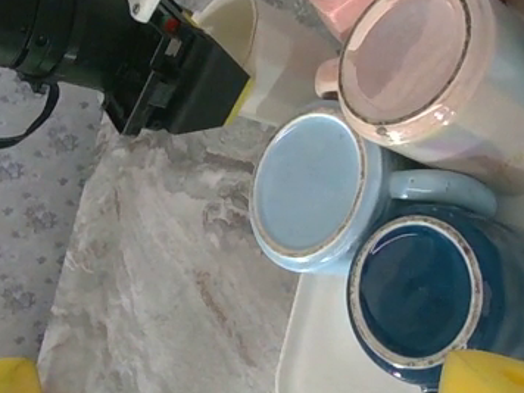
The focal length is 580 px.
If the gripper was sweeping rightward in the camera view to line up with the dark blue mug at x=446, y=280 and stopped now, which describes its error, overshot or stopped short? Format: JSON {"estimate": "stopped short"}
Where should a robot be, right or left of the dark blue mug, to pull it away from the side edge of the picture it's nearest? Format: JSON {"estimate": "left"}
